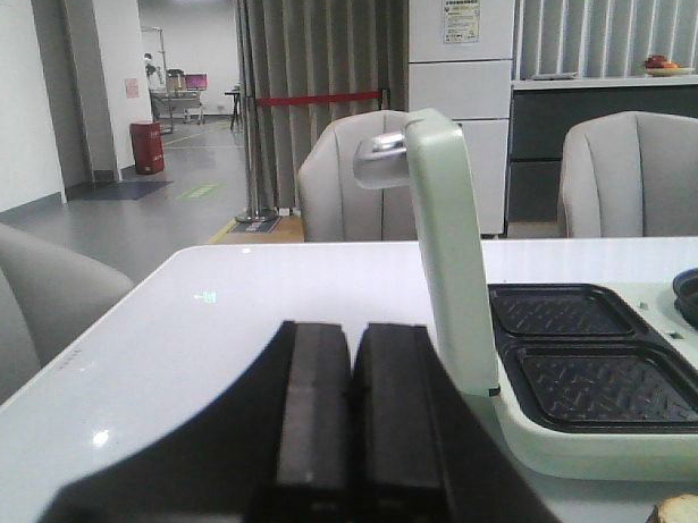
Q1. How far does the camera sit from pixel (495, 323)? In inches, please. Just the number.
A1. 19.8

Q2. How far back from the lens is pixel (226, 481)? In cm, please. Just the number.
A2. 6.8

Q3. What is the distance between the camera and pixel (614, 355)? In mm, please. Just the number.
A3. 448

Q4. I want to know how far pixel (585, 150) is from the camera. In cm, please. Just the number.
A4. 129.8

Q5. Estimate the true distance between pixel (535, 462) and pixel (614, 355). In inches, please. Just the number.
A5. 5.5

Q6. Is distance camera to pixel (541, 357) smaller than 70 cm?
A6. Yes

